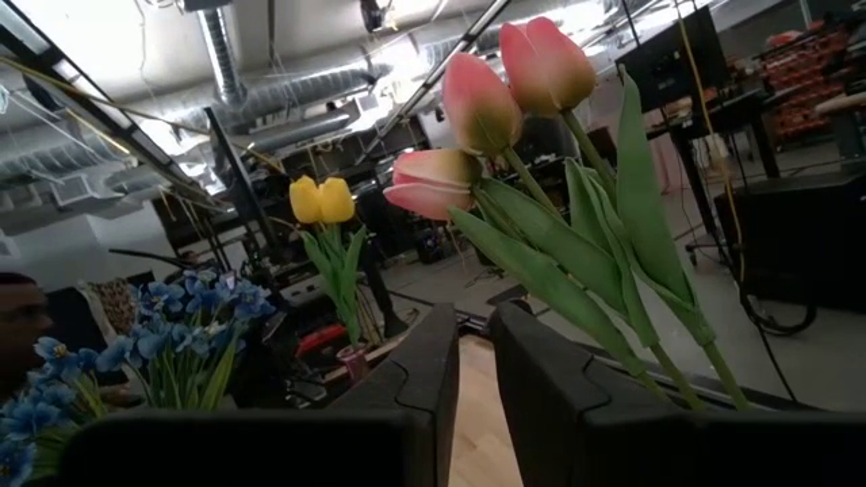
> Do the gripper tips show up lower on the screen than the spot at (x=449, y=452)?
no
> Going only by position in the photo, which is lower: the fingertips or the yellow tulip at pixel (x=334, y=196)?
the fingertips
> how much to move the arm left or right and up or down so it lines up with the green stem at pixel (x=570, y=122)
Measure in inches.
right: 1.8 / up: 1.5
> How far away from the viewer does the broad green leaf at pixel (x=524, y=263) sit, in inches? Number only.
7.5
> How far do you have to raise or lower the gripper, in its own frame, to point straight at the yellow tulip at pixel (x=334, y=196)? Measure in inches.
down: 2.3
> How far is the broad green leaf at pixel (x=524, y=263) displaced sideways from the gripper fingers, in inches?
right: 1.1
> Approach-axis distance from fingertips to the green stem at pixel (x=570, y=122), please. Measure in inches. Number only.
3.8
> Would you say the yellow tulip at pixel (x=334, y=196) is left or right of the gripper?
left
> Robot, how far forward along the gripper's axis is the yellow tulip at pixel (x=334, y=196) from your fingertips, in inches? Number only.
13.8
